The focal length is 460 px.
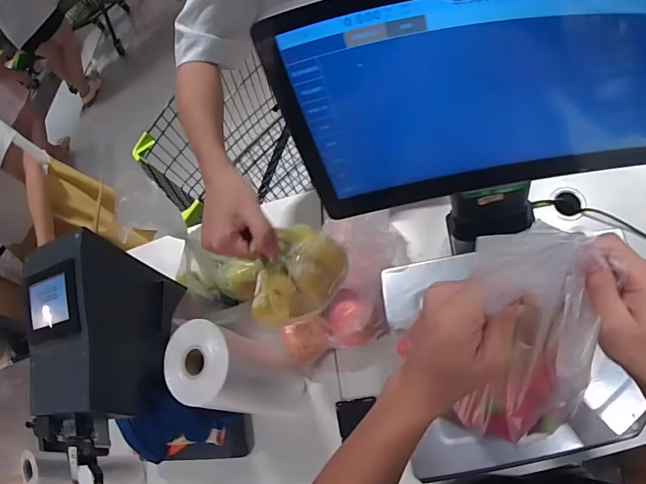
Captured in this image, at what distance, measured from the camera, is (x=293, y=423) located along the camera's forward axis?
2.473 ft

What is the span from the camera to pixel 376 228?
65.8cm

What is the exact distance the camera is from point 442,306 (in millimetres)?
288

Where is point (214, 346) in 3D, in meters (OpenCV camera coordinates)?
(-0.147, 0.126, 0.581)

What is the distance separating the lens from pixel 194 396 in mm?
564

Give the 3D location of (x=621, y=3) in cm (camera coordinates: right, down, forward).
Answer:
(23.8, -23.0, 31.2)

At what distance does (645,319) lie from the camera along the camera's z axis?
0.253m

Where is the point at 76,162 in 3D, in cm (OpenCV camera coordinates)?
(-107.2, -34.7, 171.6)

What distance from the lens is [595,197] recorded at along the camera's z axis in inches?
28.29

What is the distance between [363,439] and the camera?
342 millimetres

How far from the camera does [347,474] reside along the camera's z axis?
1.143ft

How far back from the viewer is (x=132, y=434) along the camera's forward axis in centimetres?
70.7
